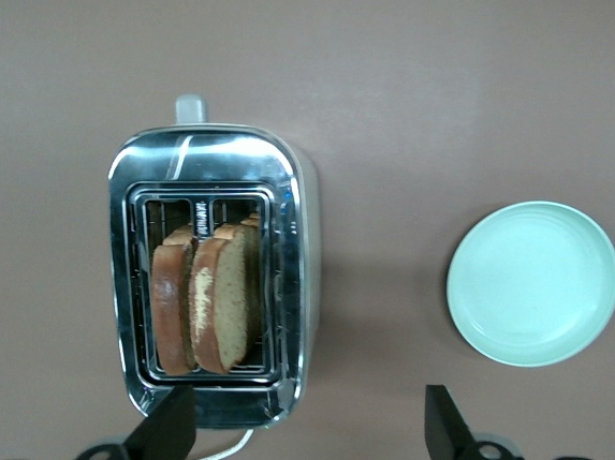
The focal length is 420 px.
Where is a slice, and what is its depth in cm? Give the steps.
Position in the image: (173, 256)
Edge pixels: (172, 374), (173, 232)
Apparent span = √((173 − 172)² + (374 − 232)²) = 142 px
Physical span ≈ 10.5 cm
Depth = focal length × physical span / apparent span = 420 × 10.5 / 142 = 31.1 cm
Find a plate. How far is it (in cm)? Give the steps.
Position in the image: (532, 288)
Edge pixels: (533, 202), (533, 366)
Apparent span = 366 − 202 = 164 px
Physical span ≈ 19.9 cm
Depth = focal length × physical span / apparent span = 420 × 19.9 / 164 = 51.0 cm
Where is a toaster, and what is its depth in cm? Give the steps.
Position in the image: (196, 173)
Edge pixels: (211, 123), (221, 428)
Apparent span = √((221 − 211)² + (428 − 123)²) = 305 px
Physical span ≈ 24.4 cm
Depth = focal length × physical span / apparent span = 420 × 24.4 / 305 = 33.6 cm
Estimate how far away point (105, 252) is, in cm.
50.9
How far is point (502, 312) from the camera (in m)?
0.51
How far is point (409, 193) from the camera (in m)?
0.49
